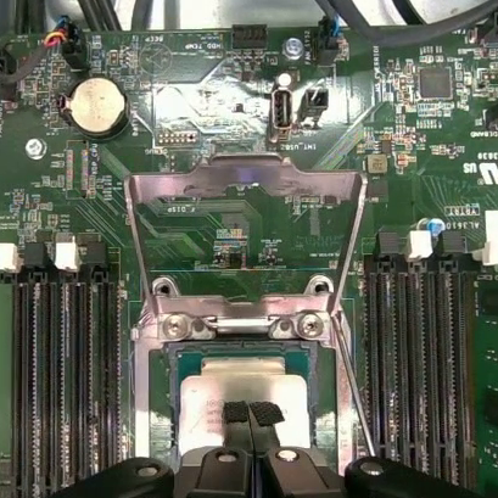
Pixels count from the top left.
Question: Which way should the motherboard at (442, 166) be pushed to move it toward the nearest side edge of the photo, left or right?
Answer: Right.

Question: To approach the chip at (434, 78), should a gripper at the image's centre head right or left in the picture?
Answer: Right.

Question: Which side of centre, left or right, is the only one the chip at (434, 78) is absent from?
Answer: Left.

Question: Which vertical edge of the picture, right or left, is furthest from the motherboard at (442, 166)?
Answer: Left.

